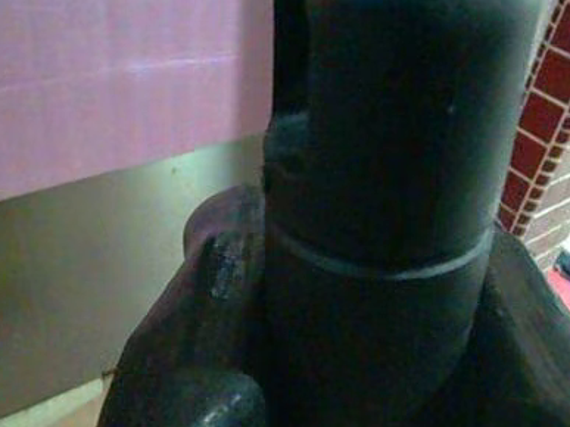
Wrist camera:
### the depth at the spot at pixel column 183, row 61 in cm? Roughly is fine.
69

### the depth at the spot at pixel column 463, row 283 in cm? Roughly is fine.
6

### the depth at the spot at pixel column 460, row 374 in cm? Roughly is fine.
7

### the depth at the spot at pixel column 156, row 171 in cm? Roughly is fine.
77

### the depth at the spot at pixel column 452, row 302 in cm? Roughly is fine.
6

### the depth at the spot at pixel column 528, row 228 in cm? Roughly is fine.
72

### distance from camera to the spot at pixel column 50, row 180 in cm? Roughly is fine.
68

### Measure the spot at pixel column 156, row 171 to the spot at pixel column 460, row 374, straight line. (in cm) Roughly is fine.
73

